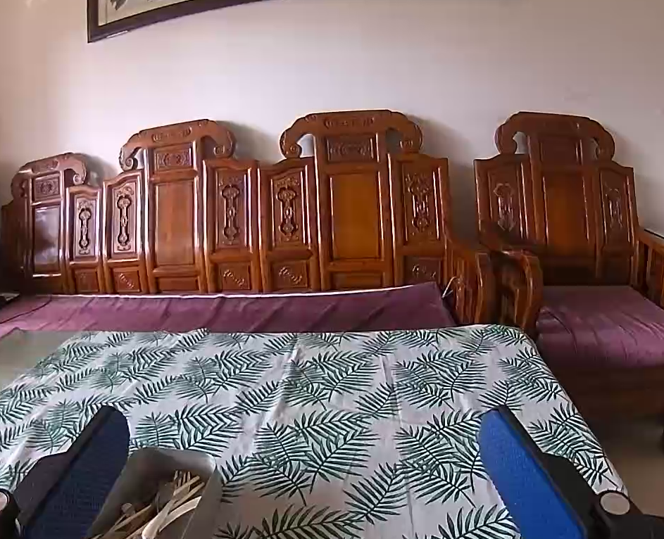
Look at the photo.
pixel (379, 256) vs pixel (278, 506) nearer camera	Pixel (278, 506)
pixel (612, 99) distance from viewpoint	1.43 m
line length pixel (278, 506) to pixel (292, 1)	1.69 m
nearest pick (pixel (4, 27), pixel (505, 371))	Pixel (505, 371)
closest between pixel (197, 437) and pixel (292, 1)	Pixel (197, 437)
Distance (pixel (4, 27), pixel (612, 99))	2.97 m
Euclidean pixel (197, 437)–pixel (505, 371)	0.56 m
